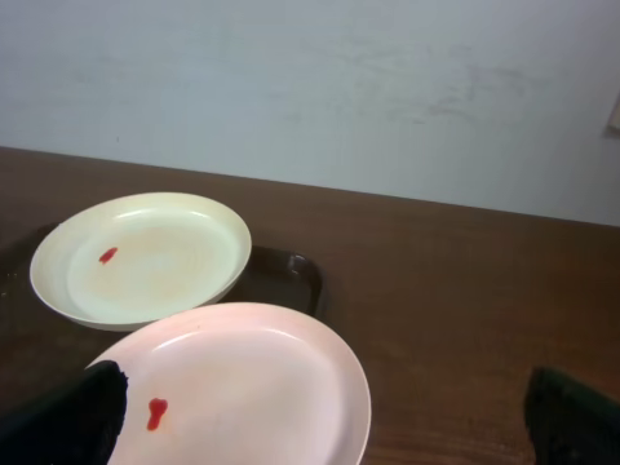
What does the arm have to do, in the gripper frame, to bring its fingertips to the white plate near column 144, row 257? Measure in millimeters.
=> 176 to the left, 121 down, 285 forward
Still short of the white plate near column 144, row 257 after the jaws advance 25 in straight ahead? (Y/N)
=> N
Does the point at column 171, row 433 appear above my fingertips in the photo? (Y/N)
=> N
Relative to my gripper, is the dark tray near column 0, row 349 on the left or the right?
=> left
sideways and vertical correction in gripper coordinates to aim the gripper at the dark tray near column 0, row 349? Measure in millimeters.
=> 238 to the left, 135 down
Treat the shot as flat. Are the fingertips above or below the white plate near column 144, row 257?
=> below
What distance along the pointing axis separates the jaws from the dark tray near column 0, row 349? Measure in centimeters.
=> 16.8
